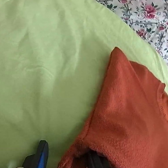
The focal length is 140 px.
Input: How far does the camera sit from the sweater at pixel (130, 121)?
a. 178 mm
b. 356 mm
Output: a. 178 mm
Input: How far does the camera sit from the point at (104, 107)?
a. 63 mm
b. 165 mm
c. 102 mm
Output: b. 165 mm
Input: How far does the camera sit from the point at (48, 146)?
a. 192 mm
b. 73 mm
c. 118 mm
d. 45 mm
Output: c. 118 mm
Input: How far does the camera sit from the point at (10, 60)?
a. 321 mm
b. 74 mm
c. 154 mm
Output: c. 154 mm
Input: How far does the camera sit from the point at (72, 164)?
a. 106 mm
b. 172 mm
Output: a. 106 mm
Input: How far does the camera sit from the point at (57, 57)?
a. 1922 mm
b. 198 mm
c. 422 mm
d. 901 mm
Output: b. 198 mm
